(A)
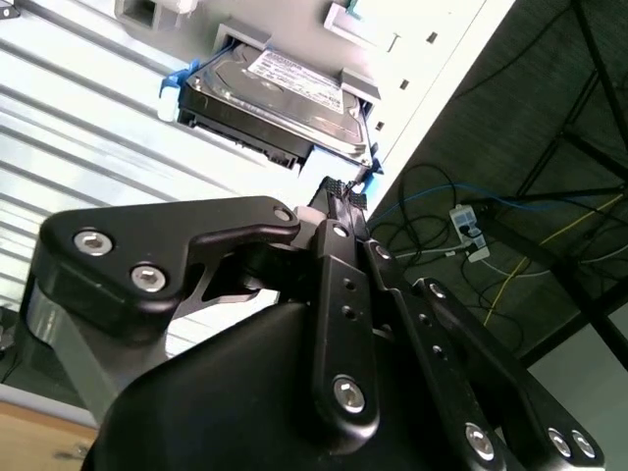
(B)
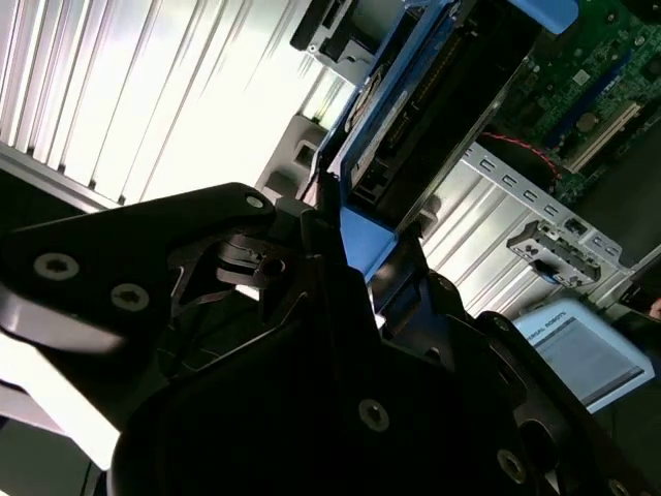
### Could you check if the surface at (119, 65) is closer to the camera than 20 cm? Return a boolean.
False

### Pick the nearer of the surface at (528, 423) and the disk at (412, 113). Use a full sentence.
Checking the surface at (528, 423) against the disk at (412, 113), the one with less depth is the surface at (528, 423).

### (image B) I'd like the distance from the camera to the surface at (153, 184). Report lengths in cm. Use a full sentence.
From the lens, the surface at (153, 184) is about 51.1 cm away.

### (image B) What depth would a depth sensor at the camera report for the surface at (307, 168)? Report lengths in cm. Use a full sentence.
The z-distance from the camera to the surface at (307, 168) is 44.3 cm.

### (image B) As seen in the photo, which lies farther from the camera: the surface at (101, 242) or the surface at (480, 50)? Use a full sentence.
As for the surface at (101, 242) and the surface at (480, 50), the farther away is the surface at (480, 50).

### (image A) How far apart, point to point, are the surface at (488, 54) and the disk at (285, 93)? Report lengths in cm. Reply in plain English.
Straight-line distance, the surface at (488, 54) to the disk at (285, 93): 104.5 cm.

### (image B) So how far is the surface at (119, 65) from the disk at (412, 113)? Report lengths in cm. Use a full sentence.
The real-world distance between the surface at (119, 65) and the disk at (412, 113) is approximately 43.2 cm.

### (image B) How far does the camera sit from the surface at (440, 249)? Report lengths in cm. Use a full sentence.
The distance between the lens and the surface at (440, 249) is 53.8 cm.

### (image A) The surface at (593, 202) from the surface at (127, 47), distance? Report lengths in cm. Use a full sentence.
The surface at (593, 202) and the surface at (127, 47) are 142.8 cm apart.

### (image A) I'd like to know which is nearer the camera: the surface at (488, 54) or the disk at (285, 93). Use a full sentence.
Of the disk at (285, 93) and the surface at (488, 54), the one nearer the lens is the disk at (285, 93).

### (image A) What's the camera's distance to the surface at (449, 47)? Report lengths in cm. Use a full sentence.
The surface at (449, 47) appears at a camera distance of 30.6 cm.

